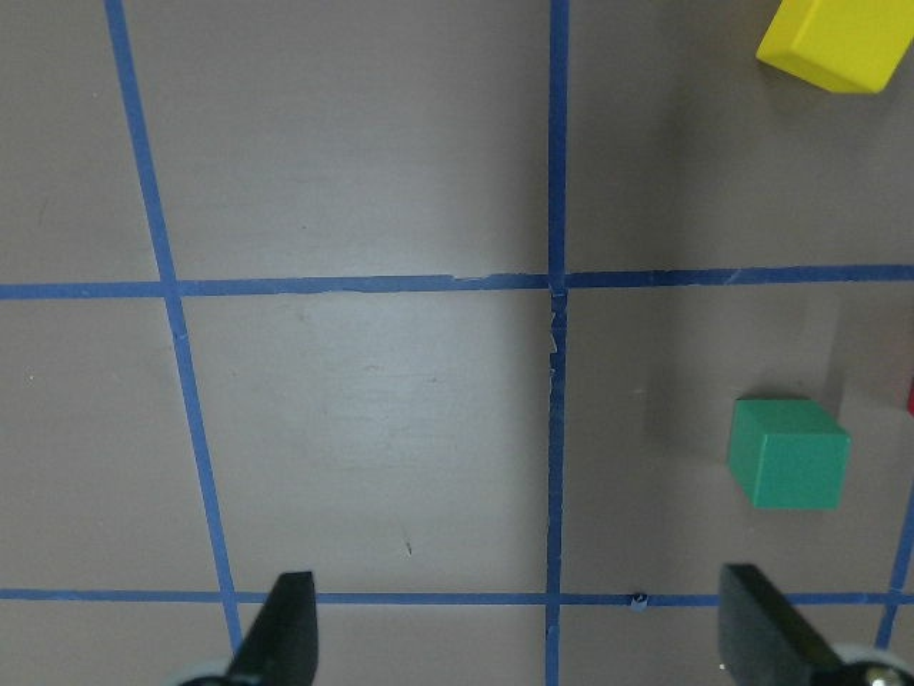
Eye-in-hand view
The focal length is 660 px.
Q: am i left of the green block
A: yes
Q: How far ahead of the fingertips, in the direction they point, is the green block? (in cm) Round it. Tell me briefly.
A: Around 22 cm to go.
